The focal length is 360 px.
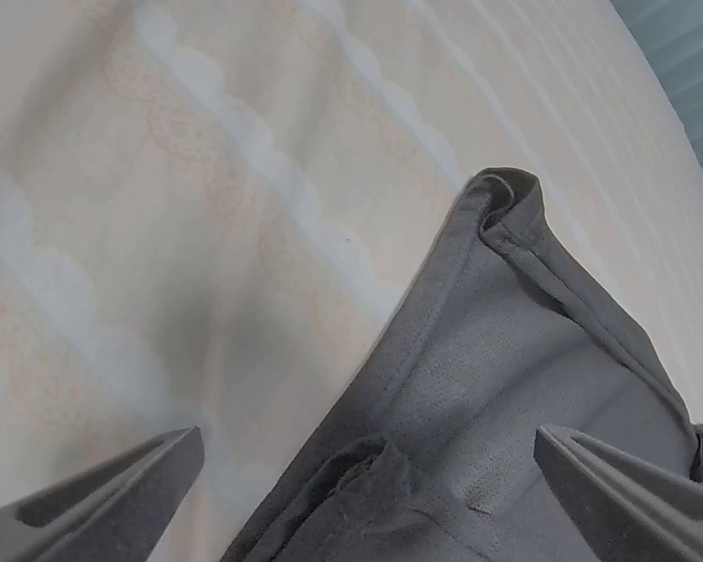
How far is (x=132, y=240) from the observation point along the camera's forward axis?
0.094m

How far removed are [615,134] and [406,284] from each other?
0.374 meters

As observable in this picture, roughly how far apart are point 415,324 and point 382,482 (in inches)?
2.26

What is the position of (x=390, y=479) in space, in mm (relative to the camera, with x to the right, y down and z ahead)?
(13, 66, 113)

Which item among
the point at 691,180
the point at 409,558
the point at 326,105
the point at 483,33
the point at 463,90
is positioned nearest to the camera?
the point at 409,558

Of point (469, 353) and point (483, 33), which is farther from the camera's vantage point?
point (483, 33)

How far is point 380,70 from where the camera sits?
0.158 meters

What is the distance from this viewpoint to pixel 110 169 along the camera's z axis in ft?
0.306

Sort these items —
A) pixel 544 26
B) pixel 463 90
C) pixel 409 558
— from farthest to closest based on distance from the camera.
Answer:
pixel 544 26, pixel 463 90, pixel 409 558

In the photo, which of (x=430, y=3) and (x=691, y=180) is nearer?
(x=430, y=3)

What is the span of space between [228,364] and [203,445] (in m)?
0.024

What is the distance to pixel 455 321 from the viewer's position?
14.5cm

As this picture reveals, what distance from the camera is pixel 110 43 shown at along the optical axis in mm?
96

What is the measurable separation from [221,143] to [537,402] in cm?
17.7

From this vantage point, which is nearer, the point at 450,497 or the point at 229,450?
the point at 229,450

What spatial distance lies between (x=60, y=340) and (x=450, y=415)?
130 millimetres

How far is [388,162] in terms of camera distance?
0.149 meters

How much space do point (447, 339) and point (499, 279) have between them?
0.150ft

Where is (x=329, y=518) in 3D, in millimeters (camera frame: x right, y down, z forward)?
(-7, 75, 103)

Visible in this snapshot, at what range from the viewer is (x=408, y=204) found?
0.150 metres

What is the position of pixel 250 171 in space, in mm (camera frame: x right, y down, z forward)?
(-34, -36, 116)

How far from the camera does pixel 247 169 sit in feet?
0.380

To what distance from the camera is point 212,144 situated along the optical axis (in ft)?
0.363
